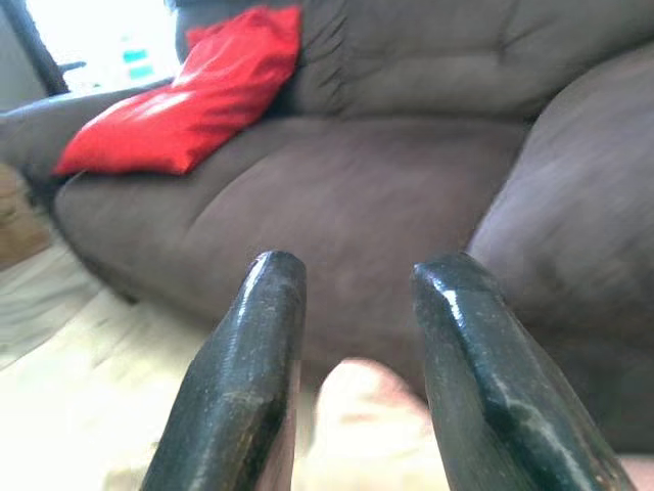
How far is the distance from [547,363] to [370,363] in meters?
0.437

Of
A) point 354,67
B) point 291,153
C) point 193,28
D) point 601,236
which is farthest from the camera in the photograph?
point 193,28

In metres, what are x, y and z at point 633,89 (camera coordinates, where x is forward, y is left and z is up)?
(0.444, -0.326, 0.163)

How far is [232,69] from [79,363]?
80.2 cm

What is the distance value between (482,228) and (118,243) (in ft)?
2.378

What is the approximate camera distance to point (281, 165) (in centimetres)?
71.7

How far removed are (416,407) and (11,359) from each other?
1123 millimetres

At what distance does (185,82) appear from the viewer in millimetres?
912

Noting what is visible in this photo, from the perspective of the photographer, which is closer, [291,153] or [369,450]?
[369,450]

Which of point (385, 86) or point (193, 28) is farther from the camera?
point (193, 28)

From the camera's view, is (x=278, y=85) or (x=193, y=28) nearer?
(x=278, y=85)

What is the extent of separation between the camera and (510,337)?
0.063 metres

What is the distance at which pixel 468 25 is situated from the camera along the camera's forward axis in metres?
0.789

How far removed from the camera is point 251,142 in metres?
0.846

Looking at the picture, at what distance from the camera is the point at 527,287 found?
1.040ft

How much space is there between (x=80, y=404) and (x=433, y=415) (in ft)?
3.406

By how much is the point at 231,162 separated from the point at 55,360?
71.8 centimetres

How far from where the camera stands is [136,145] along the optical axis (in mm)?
782

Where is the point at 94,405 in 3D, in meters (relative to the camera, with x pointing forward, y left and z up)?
(0.883, 0.513, -0.357)

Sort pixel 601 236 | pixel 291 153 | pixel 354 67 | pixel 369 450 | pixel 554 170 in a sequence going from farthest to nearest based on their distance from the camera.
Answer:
1. pixel 354 67
2. pixel 291 153
3. pixel 369 450
4. pixel 554 170
5. pixel 601 236

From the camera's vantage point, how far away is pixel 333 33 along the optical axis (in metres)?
0.945

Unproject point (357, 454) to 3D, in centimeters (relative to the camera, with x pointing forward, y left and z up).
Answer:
(42.6, -2.7, -22.3)

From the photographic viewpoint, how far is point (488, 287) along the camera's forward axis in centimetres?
7.6
